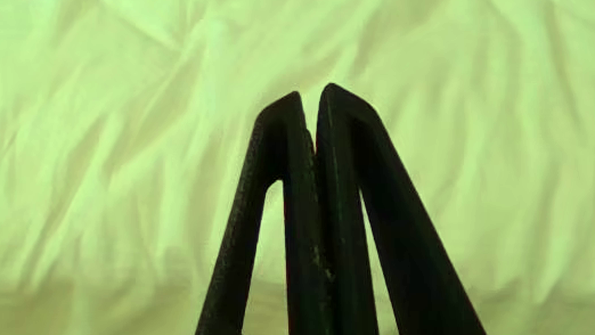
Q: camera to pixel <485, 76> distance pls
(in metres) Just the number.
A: 0.415
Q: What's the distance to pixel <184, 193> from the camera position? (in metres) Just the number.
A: 0.372
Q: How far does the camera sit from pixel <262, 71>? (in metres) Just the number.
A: 0.418
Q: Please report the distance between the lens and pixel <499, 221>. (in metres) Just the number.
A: 0.364
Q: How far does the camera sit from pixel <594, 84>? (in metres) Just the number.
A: 0.413
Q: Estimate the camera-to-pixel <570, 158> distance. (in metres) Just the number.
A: 0.381
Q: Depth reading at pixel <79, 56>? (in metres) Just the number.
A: 0.429
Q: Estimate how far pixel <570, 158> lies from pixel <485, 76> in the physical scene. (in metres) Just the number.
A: 0.066
